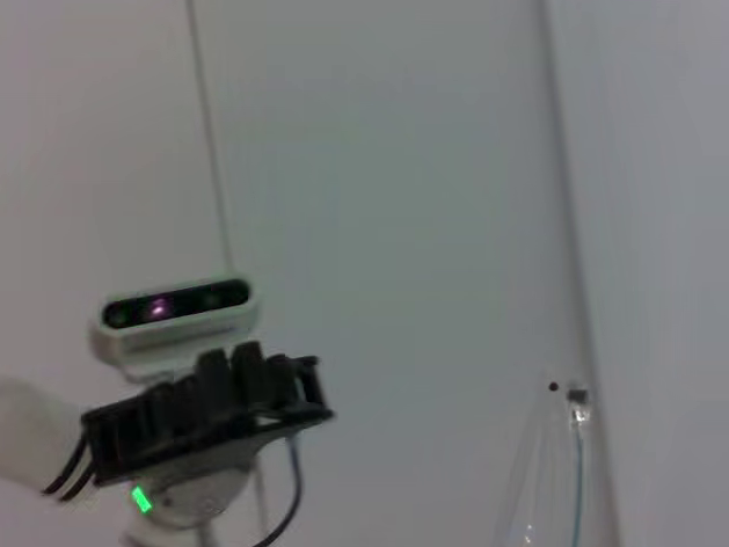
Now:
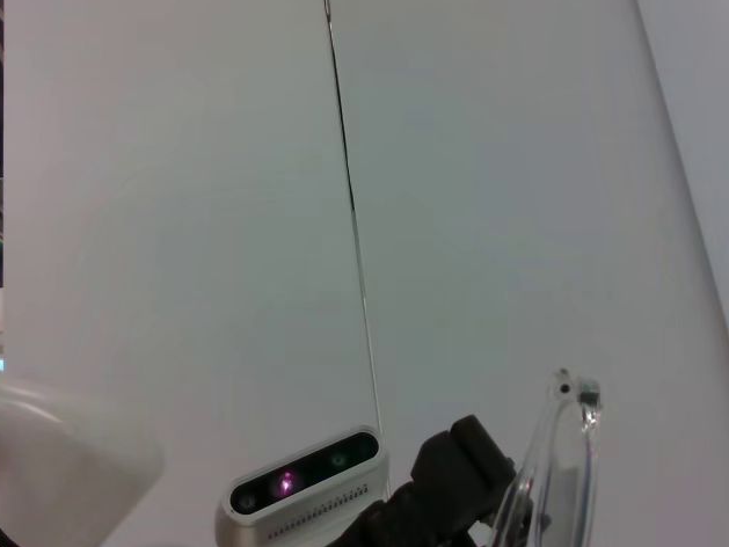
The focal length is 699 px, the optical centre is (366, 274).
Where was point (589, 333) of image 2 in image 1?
[436, 170]
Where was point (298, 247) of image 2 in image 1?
[130, 77]
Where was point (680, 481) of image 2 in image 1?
[510, 307]
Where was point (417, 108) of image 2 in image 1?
out of view
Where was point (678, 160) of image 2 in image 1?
out of view
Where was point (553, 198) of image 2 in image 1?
[406, 26]
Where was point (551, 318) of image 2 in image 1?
[399, 155]
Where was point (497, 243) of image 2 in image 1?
[348, 76]
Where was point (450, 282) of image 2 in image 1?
[298, 118]
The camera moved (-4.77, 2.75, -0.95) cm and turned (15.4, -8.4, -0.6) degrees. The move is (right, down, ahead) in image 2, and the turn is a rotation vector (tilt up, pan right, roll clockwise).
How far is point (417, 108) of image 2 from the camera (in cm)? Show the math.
Match in image 1: out of view, so can't triangulate
Estimated depth ≈ 75.6 cm
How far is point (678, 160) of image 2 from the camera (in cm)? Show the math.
Match in image 1: out of view, so can't triangulate
Estimated depth ≈ 74.4 cm
